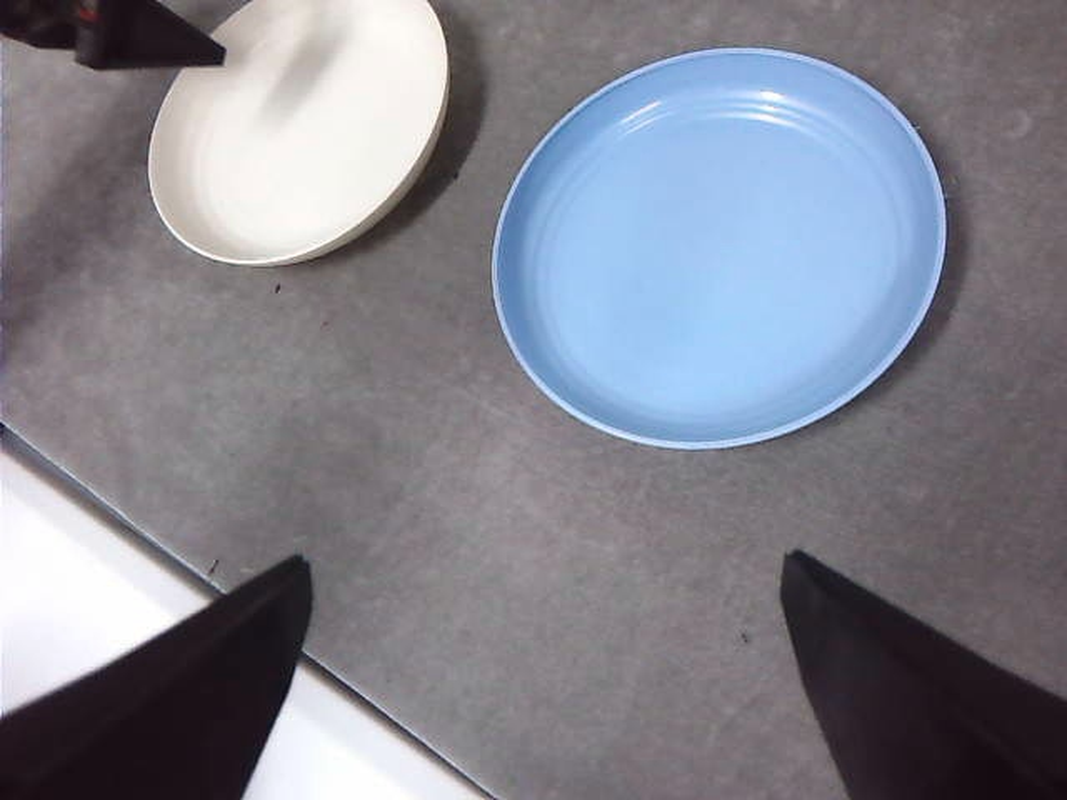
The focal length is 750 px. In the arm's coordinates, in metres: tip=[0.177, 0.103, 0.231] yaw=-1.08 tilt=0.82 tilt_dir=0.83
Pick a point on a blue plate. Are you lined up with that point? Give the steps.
Blue plate: pixel (721, 242)
Where the gripper would land if it went straight down: (717, 658)
Error right in the image ≈ 0.018 m
Error up in the image ≈ 0.187 m
Image right, in the arm's axes = (cos(yaw), sin(yaw)) = (cos(-1.08), sin(-1.08)) = (0.471, -0.882)
Image up, in the arm's axes = (-sin(yaw), cos(yaw)) = (0.882, 0.471)
Move = error right × image right + error up × image up = 0.018 × (0.471, -0.882) + 0.187 × (0.882, 0.471) = (0.173, 0.072) m
New position = tip + move = (0.177, 0.103) + (0.173, 0.072) = (0.350, 0.175) m
Distance to move = √(0.173² + 0.072²) = 0.187 m
Lined up (within 0.02 m)? 0.187 ≥ 0.02, so no
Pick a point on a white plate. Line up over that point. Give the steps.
White plate: pixel (300, 127)
Where the gripper would land if it went straight down: (717, 658)
Error right in the image ≈ -0.223 m
Error up in the image ≈ 0.306 m
Image right, in the arm's axes = (cos(yaw), sin(yaw)) = (cos(-1.08), sin(-1.08)) = (0.471, -0.882)
Image up, in the arm's axes = (-sin(yaw), cos(yaw)) = (0.882, 0.471)
Move = error right × image right + error up × image up = -0.223 × (0.471, -0.882) + 0.306 × (0.882, 0.471) = (0.165, 0.341) m
New position = tip + move = (0.177, 0.103) + (0.165, 0.341) = (0.342, 0.444) m
Distance to move = √(0.165² + 0.341²) = 0.379 m
Lined up before the move (within 0.02 m)? 0.379 ≥ 0.02, so no
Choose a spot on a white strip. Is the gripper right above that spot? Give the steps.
White strip: pixel (67, 592)
Where the gripper would land if it went straight down: (717, 658)
Error right in the image ≈ -0.343 m
Error up in the image ≈ 0.036 m
Image right, in the arm's axes = (cos(yaw), sin(yaw)) = (cos(-1.08), sin(-1.08)) = (0.471, -0.882)
Image up, in the arm's axes = (-sin(yaw), cos(yaw)) = (0.882, 0.471)
Move = error right × image right + error up × image up = -0.343 × (0.471, -0.882) + 0.036 × (0.882, 0.471) = (-0.130, 0.319) m
New position = tip + move = (0.177, 0.103) + (-0.130, 0.319) = (0.047, 0.422) m
Distance to move = √((-0.130)² + 0.319²) = 0.344 m
Lined up (within 0.02 m)? 0.344 ≥ 0.02, so no
